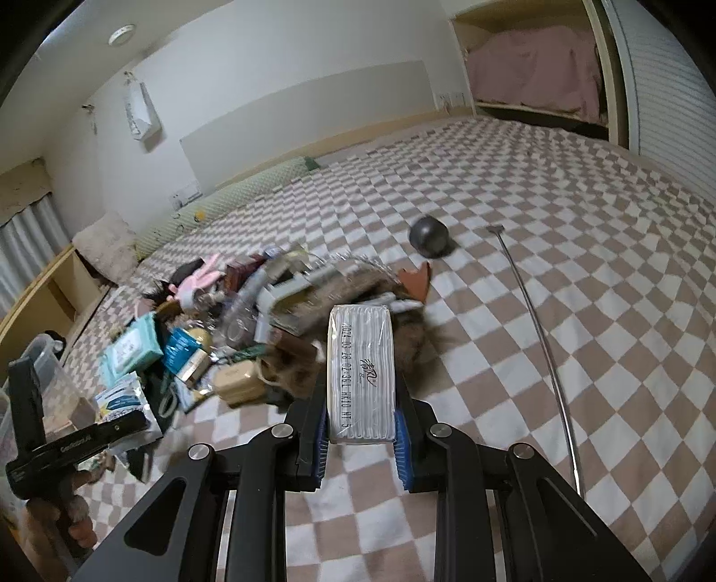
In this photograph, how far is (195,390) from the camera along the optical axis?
314mm

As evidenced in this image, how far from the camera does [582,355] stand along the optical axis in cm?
19.9

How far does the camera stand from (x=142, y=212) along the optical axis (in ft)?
3.186

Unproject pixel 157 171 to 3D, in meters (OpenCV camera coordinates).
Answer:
(-0.926, -0.622, 0.892)

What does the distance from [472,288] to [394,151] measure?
81.0cm

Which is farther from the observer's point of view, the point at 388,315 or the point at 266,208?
the point at 266,208

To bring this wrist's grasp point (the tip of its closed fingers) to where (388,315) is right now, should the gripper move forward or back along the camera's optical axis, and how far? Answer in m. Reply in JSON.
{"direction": "back", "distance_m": 0.022}

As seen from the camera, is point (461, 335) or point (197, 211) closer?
point (461, 335)

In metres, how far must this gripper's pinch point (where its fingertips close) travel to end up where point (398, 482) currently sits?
0.118

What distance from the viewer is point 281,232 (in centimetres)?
63.4

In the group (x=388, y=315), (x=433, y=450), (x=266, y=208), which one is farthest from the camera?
(x=266, y=208)

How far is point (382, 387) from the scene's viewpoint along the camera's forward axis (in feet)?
0.307

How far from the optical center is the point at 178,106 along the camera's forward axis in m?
0.748

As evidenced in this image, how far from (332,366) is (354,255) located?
0.378 metres

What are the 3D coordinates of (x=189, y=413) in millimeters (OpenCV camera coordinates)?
(-229, 142, 299)

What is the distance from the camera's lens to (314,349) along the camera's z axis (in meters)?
0.252

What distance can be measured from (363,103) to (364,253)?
971mm

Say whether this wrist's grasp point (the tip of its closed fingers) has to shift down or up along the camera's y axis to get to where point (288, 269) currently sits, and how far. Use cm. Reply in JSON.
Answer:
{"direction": "up", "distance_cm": 8.6}

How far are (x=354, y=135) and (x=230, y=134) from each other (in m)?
0.549

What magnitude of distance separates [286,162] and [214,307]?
85.9 centimetres

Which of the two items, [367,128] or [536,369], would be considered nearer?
[536,369]

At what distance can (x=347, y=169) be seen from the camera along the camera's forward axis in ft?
2.895

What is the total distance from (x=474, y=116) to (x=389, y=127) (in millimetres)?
433

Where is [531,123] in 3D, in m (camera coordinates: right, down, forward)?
(0.714, -0.766, 0.791)

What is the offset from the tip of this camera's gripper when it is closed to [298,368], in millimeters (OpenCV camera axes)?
(-53, 14, 96)

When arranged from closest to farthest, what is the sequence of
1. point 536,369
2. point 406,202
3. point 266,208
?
point 536,369
point 406,202
point 266,208

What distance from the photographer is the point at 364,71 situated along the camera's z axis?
879 millimetres
